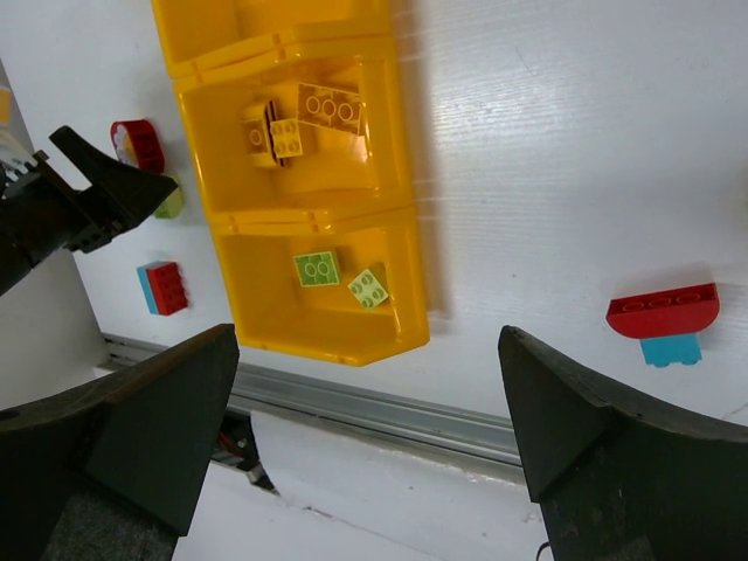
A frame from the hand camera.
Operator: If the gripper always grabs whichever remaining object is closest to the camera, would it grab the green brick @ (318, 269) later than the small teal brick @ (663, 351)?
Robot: Yes.
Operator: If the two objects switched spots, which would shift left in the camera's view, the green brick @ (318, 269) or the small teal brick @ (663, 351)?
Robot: The small teal brick.
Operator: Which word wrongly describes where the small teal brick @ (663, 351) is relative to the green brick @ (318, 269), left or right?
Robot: Left.
